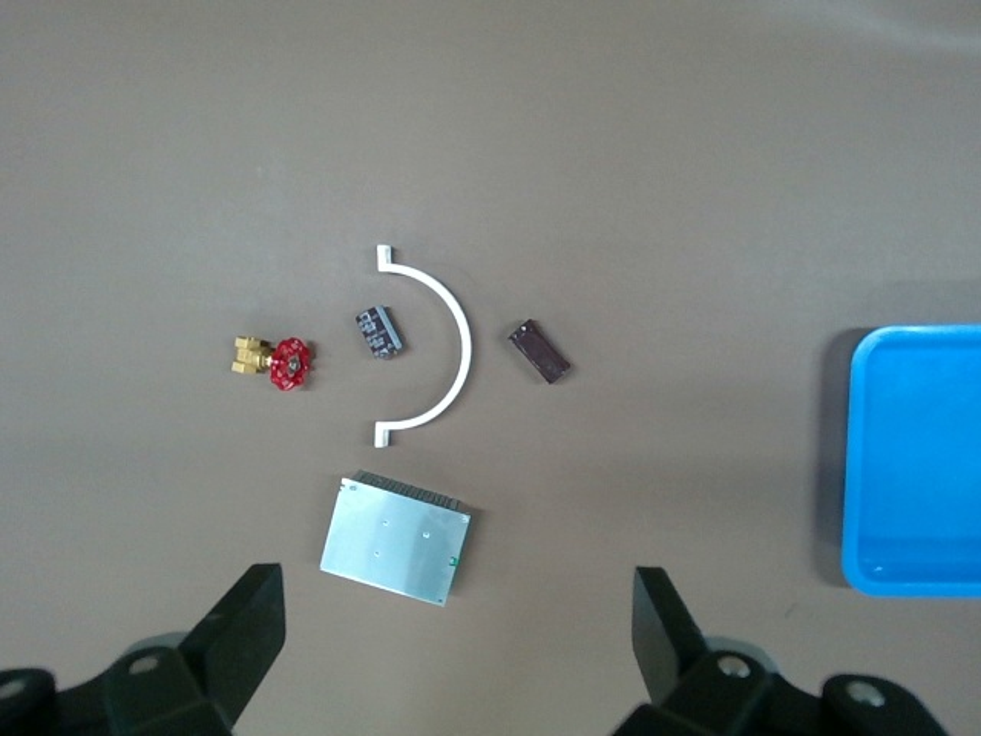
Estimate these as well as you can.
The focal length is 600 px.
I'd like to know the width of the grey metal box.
13.0 centimeters
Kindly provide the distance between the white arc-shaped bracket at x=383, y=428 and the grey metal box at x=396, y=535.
10.5 centimeters
